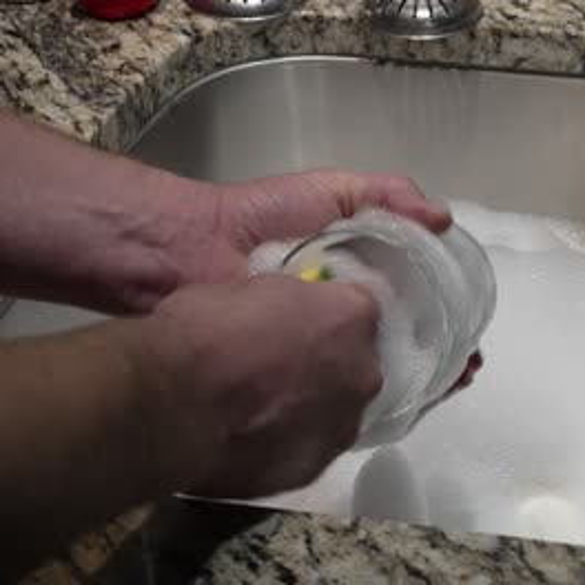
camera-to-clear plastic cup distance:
86.7 cm
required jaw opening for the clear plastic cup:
10.0 cm
